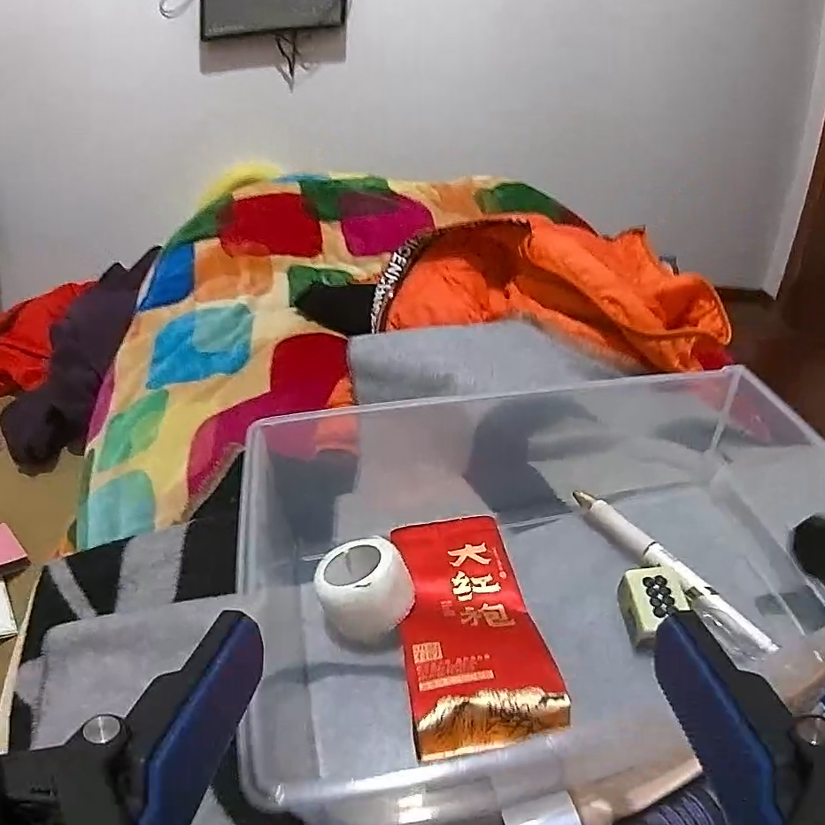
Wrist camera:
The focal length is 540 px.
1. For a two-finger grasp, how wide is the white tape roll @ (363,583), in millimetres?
My estimate is 39 mm.
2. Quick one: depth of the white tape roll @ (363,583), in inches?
Looks like 8.1 in.
